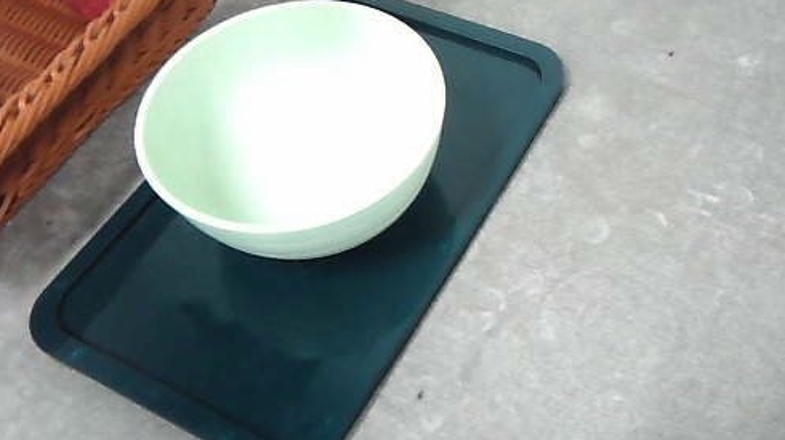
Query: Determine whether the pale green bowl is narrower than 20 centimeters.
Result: yes
